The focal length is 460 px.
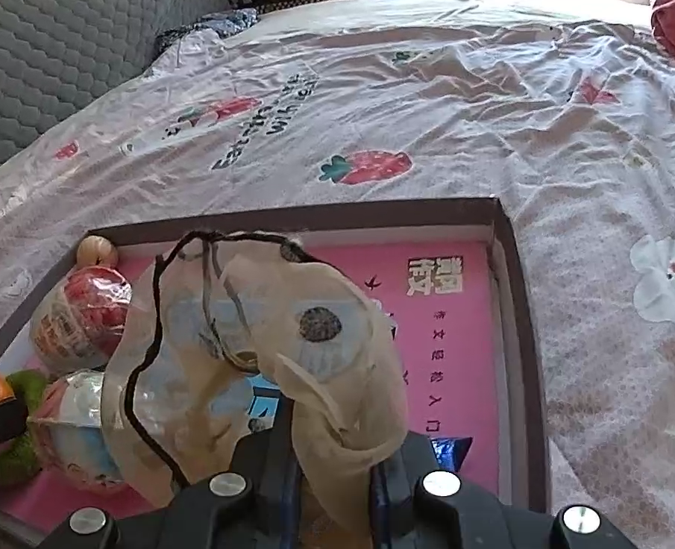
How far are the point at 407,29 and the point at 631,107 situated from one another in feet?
1.432

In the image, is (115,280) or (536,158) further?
(536,158)

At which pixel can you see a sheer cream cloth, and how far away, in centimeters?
(265, 344), 10.1 centimeters

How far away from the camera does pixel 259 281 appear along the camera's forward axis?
108 mm

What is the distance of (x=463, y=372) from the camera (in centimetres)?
19.1

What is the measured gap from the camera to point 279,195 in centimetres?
36.2

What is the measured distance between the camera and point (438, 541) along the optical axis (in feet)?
0.220

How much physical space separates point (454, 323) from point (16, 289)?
336 millimetres

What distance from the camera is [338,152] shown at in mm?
399

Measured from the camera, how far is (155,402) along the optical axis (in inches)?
4.22

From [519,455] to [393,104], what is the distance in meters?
0.405

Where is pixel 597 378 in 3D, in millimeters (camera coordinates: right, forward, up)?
(115, 176, -46)

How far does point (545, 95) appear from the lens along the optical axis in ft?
1.416

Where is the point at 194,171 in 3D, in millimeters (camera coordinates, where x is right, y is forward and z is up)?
(-140, 427, 101)

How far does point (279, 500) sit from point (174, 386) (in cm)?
4.8

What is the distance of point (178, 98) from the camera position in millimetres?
629

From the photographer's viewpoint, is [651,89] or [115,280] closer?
[115,280]

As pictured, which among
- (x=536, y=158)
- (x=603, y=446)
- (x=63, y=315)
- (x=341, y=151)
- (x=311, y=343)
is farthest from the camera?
(x=341, y=151)
